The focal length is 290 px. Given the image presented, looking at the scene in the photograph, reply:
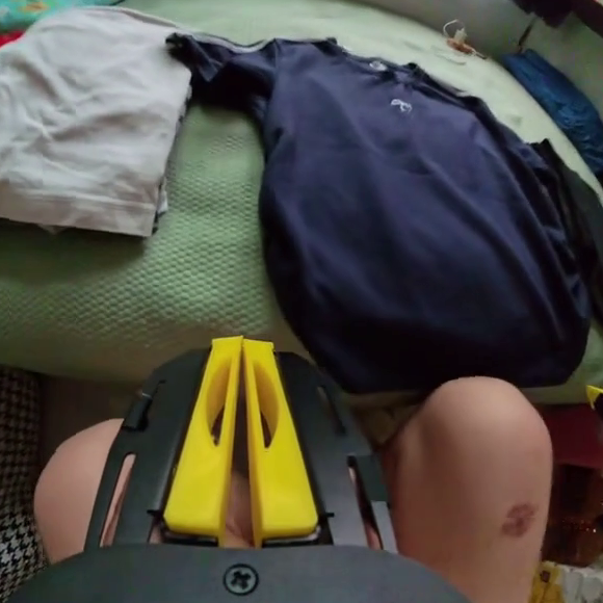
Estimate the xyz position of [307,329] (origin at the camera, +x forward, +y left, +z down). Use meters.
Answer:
(0.267, -0.005, 0.025)

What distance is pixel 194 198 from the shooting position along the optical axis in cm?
28.8

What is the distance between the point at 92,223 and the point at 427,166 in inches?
15.89

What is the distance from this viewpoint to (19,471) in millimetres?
356

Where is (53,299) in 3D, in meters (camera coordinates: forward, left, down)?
(0.218, 0.237, -0.013)

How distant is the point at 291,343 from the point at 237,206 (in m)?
0.149

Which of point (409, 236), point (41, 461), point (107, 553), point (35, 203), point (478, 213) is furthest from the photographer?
point (41, 461)

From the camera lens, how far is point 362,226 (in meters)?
0.290

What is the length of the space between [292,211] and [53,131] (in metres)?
0.255

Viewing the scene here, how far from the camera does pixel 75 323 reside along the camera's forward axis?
0.226m

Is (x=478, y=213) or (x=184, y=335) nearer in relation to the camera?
(x=184, y=335)

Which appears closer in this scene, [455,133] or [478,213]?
[478,213]

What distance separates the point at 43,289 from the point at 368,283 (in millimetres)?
316

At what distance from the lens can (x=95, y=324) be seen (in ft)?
0.760

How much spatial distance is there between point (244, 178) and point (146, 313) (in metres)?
0.177

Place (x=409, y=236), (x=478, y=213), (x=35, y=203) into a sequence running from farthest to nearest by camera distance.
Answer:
(x=478, y=213) > (x=409, y=236) > (x=35, y=203)

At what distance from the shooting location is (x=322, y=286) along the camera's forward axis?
0.259 m

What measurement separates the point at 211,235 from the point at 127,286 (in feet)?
0.311

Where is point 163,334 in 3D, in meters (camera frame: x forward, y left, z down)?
(0.247, 0.126, 0.027)

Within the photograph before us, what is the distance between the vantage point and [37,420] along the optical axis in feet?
1.491

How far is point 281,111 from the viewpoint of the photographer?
32.7cm

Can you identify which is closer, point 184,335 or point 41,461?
point 184,335

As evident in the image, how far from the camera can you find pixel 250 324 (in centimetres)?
26.1
